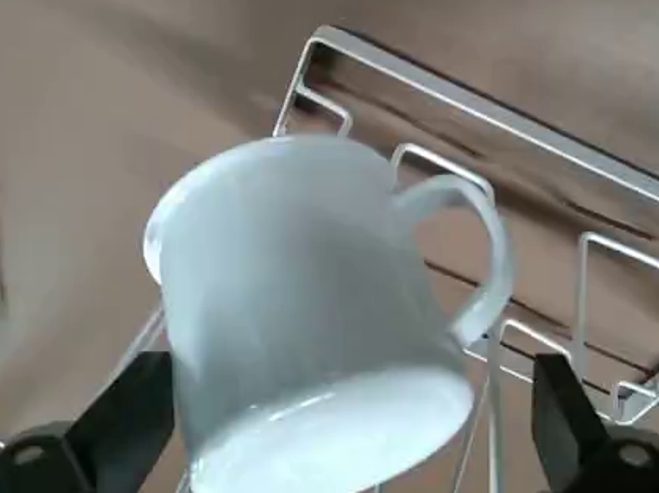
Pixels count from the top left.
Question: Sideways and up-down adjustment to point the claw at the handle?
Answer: 39 millimetres right, then 21 millimetres up.

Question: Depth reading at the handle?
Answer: 171 millimetres.

